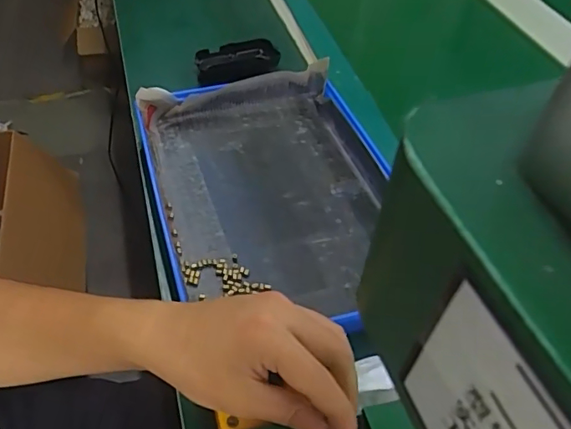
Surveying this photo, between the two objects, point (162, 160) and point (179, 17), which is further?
point (179, 17)

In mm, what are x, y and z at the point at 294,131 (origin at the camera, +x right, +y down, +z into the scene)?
(9, -98, 608)

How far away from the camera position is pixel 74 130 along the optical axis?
1.746 m

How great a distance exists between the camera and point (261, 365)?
29.9 cm

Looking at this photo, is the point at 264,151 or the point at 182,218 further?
the point at 264,151

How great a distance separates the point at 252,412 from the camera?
0.314 metres

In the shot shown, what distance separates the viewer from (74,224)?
1.233 m

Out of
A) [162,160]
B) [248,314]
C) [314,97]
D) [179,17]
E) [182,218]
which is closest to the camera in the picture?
[248,314]

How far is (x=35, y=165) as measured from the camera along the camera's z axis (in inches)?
45.91

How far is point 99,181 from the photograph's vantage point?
4.922 ft

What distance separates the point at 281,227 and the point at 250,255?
0.049m

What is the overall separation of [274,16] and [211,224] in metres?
0.445

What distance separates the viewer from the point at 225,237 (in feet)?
1.618

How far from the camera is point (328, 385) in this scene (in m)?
0.297

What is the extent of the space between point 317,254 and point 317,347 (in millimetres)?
188

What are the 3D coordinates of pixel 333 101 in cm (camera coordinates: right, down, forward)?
(5.4, -13.3, 61.3)

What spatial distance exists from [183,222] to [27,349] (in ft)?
0.668

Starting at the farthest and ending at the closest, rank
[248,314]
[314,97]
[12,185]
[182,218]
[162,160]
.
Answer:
[12,185] > [314,97] > [162,160] > [182,218] > [248,314]

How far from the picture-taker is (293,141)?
593 mm

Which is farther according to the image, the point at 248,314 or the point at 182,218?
the point at 182,218

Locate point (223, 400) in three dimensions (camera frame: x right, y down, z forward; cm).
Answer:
(-3.8, 11.2, 31.3)

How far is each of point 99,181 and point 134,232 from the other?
0.629 feet

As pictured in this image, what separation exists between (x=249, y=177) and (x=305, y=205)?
0.067 metres
